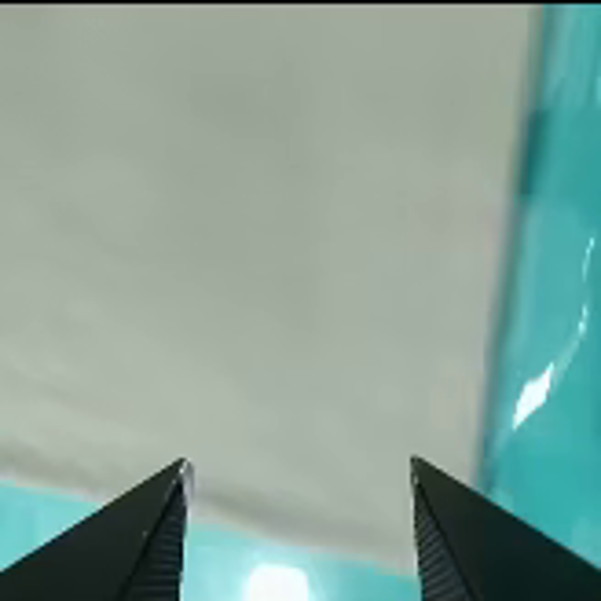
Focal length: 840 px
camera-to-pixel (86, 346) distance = 12 in
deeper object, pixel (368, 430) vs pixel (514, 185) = pixel (368, 430)
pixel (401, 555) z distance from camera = 12 in
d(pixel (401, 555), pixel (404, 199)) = 5 in
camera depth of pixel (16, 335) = 12 in
